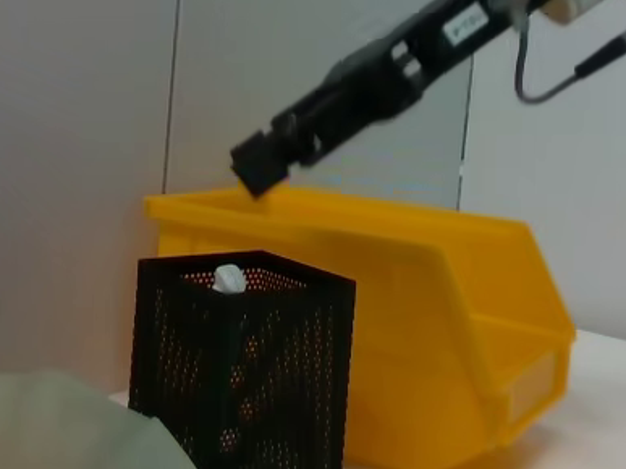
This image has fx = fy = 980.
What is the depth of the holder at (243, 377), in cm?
43.3
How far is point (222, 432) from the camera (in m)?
0.398
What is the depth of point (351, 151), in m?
0.775
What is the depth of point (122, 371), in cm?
59.3
